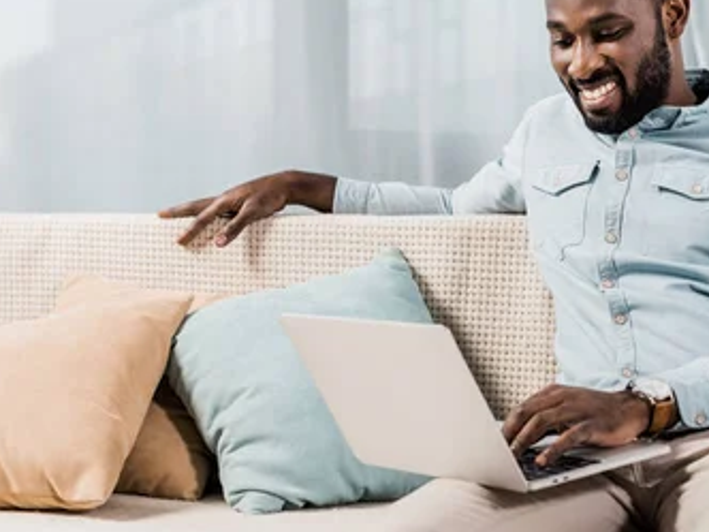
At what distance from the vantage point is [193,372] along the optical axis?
212 centimetres

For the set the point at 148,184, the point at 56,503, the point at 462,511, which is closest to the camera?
the point at 462,511

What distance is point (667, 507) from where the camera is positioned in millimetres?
1661

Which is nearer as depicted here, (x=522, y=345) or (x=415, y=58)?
(x=522, y=345)

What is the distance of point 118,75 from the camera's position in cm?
319

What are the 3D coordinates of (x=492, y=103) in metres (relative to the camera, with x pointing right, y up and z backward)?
(0.34, 0.40, -3.79)

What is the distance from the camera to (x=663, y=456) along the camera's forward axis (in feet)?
5.55

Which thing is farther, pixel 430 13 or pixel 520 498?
pixel 430 13

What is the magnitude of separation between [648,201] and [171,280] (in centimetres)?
80

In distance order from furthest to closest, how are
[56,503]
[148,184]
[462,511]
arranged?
[148,184] > [56,503] > [462,511]

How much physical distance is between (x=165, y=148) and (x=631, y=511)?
174 cm

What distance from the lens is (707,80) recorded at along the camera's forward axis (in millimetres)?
1997

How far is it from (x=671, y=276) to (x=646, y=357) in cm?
11

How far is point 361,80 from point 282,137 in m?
0.27

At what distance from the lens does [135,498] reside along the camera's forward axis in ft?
6.94

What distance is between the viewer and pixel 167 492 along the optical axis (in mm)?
2117

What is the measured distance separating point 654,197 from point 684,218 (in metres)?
0.05

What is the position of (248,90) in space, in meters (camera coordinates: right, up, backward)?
(-0.23, 0.38, -3.35)

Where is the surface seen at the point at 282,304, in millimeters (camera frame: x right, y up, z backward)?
(-100, -54, -2171)

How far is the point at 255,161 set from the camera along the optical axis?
335 centimetres

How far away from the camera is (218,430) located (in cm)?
208

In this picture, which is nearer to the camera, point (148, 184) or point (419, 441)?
point (419, 441)

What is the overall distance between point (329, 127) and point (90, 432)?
1.60 m
